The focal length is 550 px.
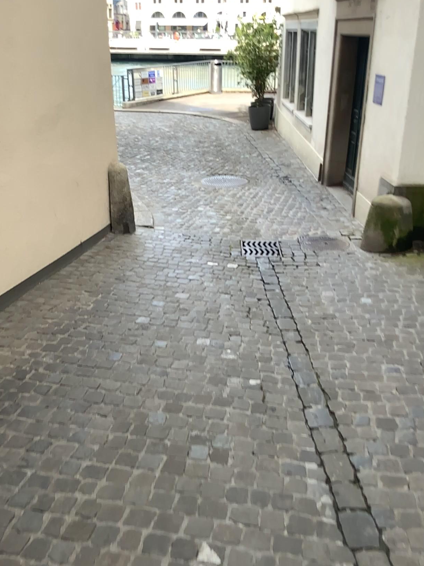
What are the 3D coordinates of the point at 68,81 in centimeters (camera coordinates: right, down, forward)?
(-114, -160, 434)

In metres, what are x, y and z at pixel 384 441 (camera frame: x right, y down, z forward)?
(0.78, 0.72, 2.50)

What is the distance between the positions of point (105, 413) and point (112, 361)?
0.51 meters

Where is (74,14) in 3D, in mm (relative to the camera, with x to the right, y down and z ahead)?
(-1101, -2140, 4335)

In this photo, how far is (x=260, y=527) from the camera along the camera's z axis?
2013 mm

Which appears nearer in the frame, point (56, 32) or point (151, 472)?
point (151, 472)

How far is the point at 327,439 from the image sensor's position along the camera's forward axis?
2.53 metres

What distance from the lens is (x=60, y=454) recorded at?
2365 mm

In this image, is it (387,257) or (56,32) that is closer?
(56,32)

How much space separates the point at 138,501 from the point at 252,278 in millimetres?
2585

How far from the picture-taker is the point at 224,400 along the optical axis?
2822mm

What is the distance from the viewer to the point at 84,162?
4.77m

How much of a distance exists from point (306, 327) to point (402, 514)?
1661 millimetres

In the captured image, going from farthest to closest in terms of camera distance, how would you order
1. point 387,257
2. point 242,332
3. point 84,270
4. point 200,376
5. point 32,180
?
point 387,257, point 84,270, point 32,180, point 242,332, point 200,376

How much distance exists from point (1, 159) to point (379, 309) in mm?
2749

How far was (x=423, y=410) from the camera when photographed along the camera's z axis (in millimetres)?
2703

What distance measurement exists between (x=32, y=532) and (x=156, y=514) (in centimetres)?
44

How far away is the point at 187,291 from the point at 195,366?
1.11 m

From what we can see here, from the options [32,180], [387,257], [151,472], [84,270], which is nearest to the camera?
[151,472]

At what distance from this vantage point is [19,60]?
3642mm

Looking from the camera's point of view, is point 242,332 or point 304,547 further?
point 242,332

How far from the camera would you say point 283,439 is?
2.53 metres

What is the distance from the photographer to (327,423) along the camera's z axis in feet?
8.68
